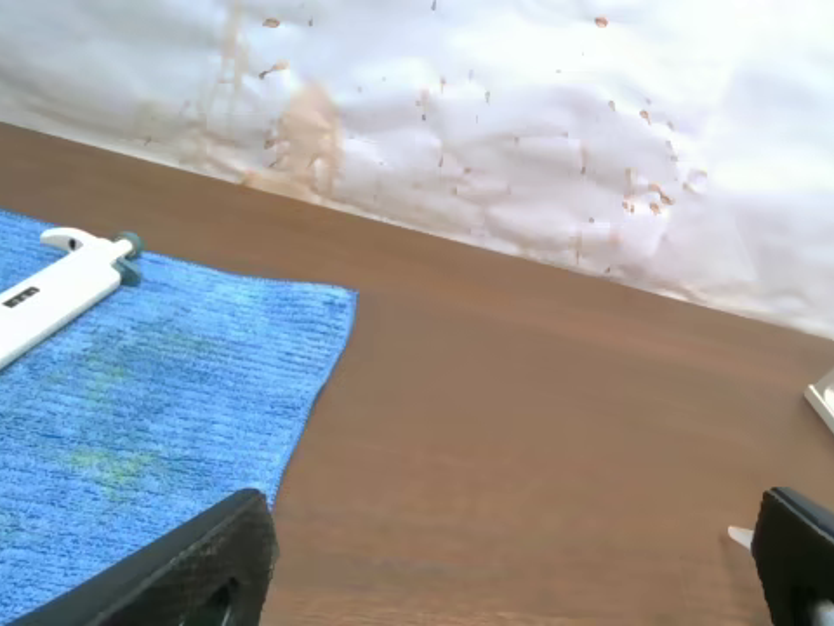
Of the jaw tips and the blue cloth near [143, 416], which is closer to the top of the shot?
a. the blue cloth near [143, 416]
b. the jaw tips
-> a
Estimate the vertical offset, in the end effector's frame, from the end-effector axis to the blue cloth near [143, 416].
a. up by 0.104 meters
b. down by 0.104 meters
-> b
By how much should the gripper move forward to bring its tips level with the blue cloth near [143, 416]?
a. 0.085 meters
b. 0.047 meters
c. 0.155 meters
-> c
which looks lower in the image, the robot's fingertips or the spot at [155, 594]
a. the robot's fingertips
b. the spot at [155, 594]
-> b
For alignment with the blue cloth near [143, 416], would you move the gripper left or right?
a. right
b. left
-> b
